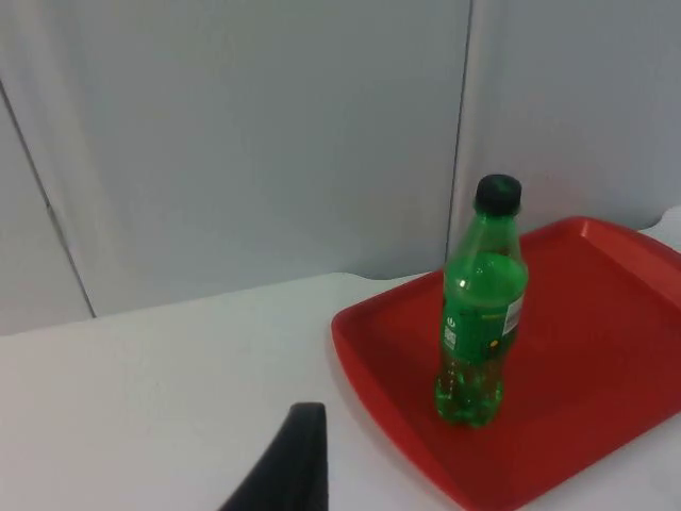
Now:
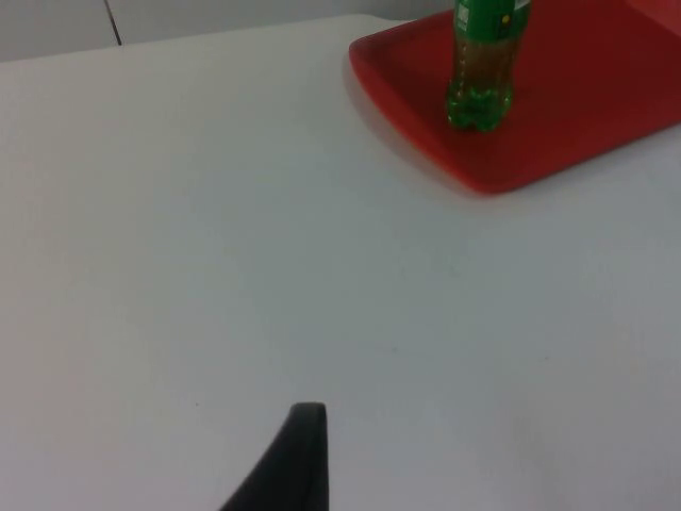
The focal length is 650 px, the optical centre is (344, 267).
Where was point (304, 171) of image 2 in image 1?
hidden
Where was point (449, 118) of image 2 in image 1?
[439, 412]
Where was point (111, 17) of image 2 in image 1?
[84, 292]
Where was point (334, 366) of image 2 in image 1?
out of view
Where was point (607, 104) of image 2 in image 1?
[601, 391]
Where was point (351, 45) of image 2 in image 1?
[334, 318]
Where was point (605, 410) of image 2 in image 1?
out of view
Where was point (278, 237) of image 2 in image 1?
out of view
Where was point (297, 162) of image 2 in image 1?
hidden
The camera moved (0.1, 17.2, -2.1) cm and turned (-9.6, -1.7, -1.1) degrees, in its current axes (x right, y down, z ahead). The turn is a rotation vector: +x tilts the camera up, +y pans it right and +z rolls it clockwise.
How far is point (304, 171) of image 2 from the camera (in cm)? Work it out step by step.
In image 1: hidden, so can't triangulate
Estimated depth ≈ 58.8 cm
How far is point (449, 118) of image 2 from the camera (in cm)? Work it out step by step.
In image 1: (439, 412)
Lens distortion: small
Corrected for the turn = (439, 412) rotated by (9.6, 1.7, 1.1) degrees = (455, 303)
Parallax in y = 303 - 118 = 185 px
Pixels from centre = 303 - 267 = 36 px
Depth = (focal length * move down - pixels from centre * move ahead) / parallax = (650 * 17.2 - 36 * (-2.1)) / 185 = (11180 - (-75.6)) / 185 = 11255.6 / 185 = 60.8 cm
